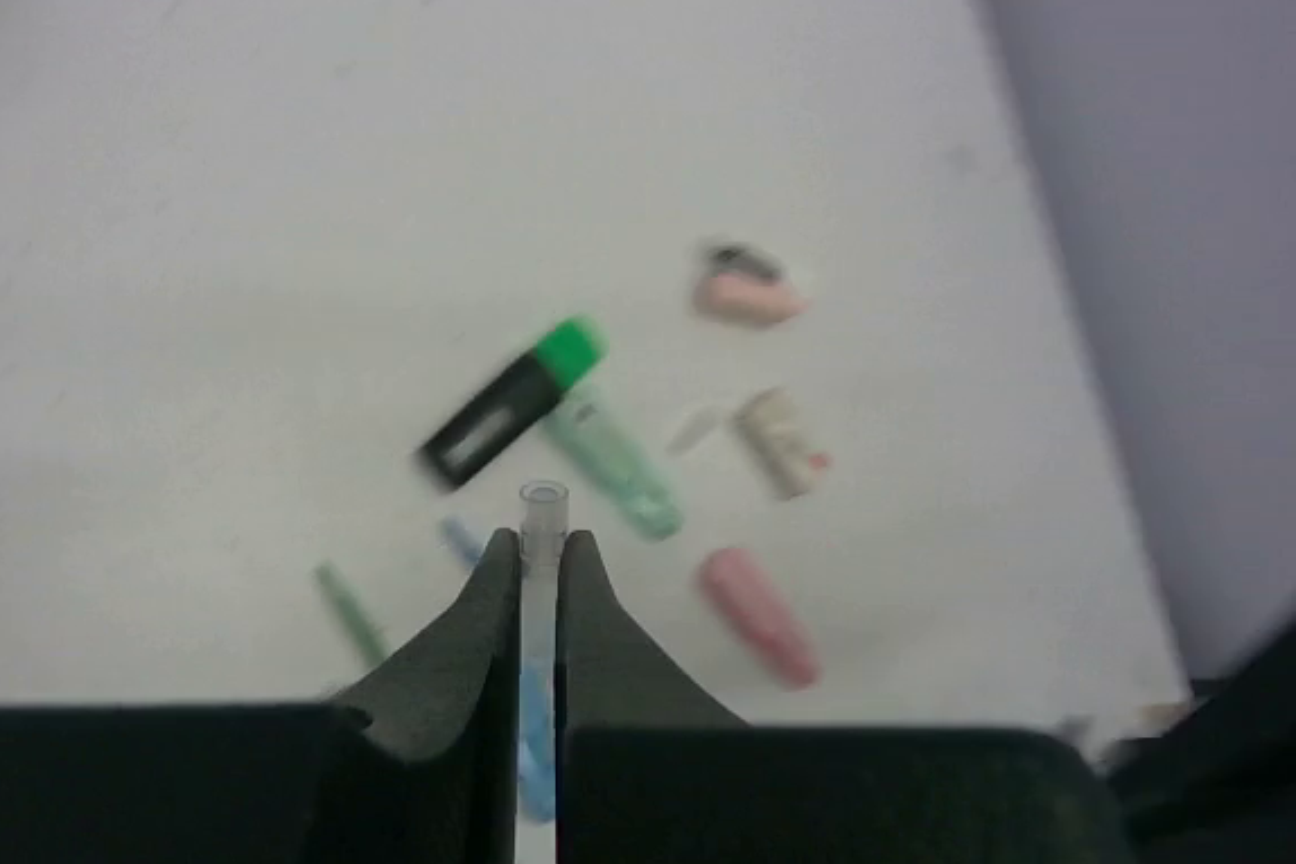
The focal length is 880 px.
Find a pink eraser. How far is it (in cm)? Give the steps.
Position in the image: (737, 585)
Edges: (712, 553), (809, 683)
Span in the image = √((809 − 712)² + (683 − 553)²) = 162 px
True span ≈ 8.9 cm
Distance = focal length × true span / span in the image = 880 × 8.9 / 162 = 48.3 cm
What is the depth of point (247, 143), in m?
0.385
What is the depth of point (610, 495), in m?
0.434
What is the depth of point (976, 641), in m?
0.571
